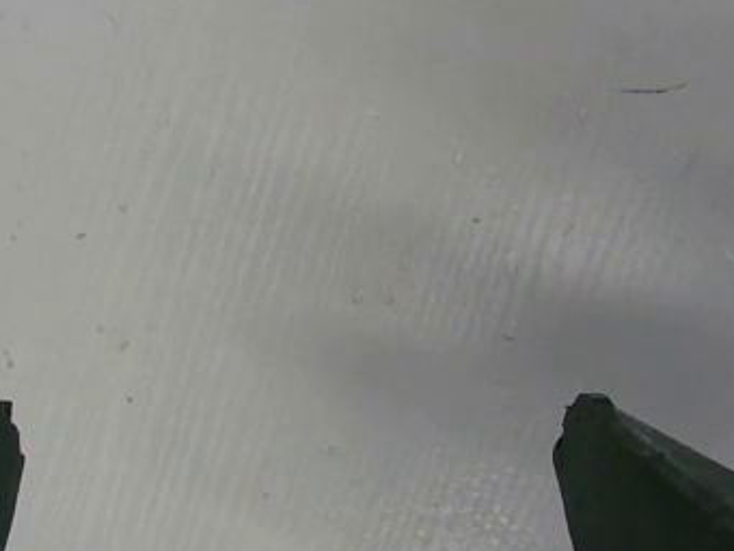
How far into the scene is the point at (257, 238), counting from the camera in millimeters?
255 millimeters.
How far is the point at (85, 426) from where the picture was taken in millimeters?
273 millimeters.
Please tell me the depth of the point at (450, 402) as seen from the camera. Give it in millimeters.
238 millimeters.
